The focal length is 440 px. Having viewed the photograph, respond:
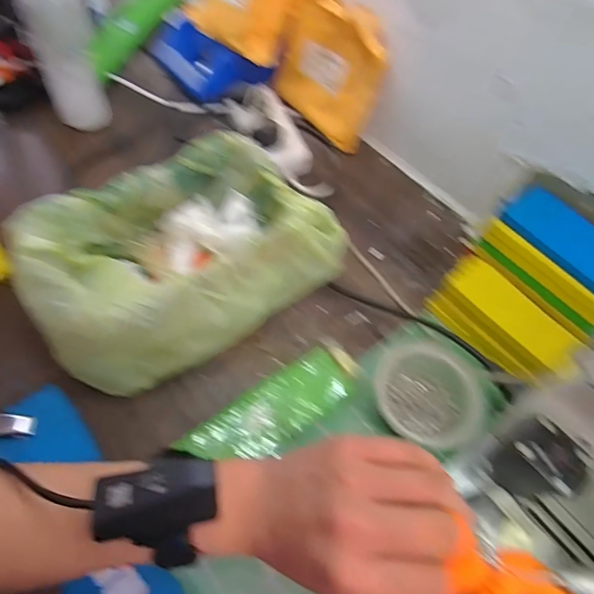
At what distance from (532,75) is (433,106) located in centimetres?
10.9

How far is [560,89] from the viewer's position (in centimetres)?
49.3

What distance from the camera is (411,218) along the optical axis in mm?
594

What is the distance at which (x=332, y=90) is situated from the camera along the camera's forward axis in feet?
2.01

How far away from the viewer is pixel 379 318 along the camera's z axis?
1.653ft

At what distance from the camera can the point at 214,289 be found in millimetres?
401

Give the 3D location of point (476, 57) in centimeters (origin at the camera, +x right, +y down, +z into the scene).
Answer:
(20.9, -28.1, 52.5)

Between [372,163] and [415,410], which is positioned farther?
[372,163]

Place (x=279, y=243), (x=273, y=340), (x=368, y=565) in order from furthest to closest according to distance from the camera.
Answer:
1. (x=273, y=340)
2. (x=279, y=243)
3. (x=368, y=565)

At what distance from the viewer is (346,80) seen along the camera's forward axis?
0.60 metres

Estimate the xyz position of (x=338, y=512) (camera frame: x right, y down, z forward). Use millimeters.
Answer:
(21, 114, 236)

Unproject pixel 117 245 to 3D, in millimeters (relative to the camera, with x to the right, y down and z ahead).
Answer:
(-184, -53, 435)

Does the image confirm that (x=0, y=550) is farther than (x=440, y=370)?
No

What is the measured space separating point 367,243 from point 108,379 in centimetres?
34.4

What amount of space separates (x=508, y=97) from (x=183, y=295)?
1.437 ft

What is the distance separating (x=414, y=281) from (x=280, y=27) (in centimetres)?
39.7

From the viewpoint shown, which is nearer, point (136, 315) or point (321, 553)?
point (321, 553)

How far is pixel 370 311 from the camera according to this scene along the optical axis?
1.663 feet

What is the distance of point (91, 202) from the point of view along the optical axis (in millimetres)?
404

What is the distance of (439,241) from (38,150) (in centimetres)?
58.5

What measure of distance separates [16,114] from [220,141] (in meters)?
0.39

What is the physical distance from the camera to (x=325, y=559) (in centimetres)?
23.0

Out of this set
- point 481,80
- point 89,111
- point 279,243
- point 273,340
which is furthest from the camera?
point 89,111
